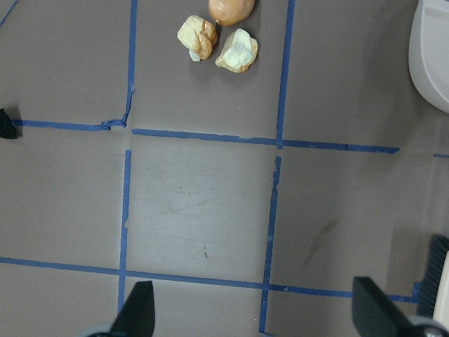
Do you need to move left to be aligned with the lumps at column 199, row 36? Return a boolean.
true

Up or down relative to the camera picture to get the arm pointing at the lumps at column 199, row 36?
up

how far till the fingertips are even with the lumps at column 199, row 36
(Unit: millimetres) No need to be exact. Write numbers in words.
three hundred twenty-six millimetres

